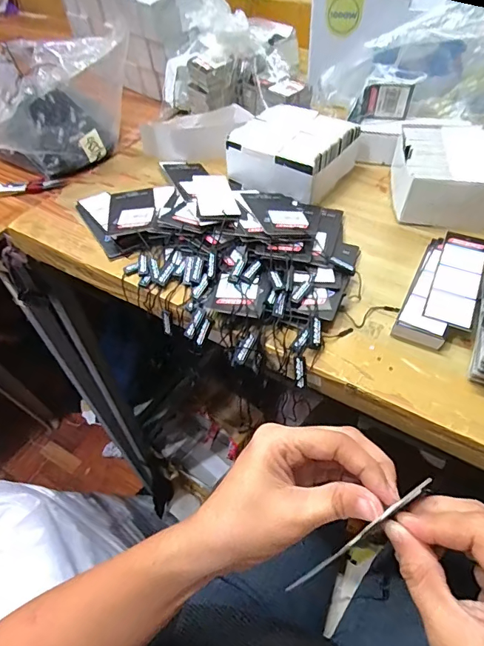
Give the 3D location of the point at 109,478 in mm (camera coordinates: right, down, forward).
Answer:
(-379, 448, 1217)

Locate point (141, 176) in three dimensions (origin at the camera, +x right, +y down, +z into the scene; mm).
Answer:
(-122, -177, 540)

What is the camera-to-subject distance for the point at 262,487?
21.4 centimetres

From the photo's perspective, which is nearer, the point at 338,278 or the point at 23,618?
the point at 23,618

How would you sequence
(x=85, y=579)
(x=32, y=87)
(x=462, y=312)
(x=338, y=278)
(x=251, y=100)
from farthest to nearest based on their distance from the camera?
(x=251, y=100) > (x=32, y=87) > (x=338, y=278) > (x=462, y=312) > (x=85, y=579)

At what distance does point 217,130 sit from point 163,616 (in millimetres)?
525

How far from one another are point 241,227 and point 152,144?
23.0cm

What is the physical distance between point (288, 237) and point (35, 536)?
585 mm

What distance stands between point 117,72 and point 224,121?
0.448 feet

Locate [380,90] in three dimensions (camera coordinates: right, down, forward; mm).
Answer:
(155, -259, 502)

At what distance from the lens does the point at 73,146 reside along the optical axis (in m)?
0.554

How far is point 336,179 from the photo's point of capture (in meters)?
0.504

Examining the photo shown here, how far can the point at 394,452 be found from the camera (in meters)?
0.751

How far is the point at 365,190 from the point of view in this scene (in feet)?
1.645

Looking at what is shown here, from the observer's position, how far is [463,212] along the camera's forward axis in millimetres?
433

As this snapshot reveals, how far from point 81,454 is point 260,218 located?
41.88 inches

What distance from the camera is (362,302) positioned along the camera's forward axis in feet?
1.259

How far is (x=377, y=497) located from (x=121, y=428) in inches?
26.97

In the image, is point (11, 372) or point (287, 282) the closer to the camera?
point (287, 282)

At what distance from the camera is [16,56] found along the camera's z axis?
0.490 m

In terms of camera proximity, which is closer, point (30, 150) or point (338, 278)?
point (338, 278)

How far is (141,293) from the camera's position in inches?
16.01

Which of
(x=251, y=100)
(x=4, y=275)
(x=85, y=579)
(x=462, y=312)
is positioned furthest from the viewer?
(x=251, y=100)
